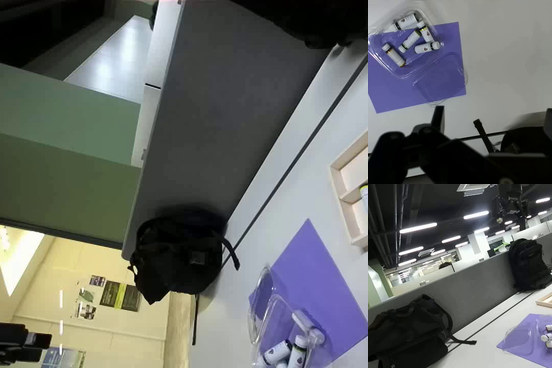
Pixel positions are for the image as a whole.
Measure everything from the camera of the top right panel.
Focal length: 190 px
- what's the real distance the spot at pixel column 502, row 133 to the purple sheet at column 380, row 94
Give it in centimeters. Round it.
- 54 cm
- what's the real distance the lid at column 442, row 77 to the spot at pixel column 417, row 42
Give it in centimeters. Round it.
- 14 cm
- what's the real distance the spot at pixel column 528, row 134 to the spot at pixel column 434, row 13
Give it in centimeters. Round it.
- 60 cm
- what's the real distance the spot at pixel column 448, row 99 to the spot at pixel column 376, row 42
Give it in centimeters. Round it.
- 30 cm
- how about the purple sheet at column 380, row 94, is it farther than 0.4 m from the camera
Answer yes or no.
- Yes
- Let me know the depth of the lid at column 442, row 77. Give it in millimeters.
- 653 mm
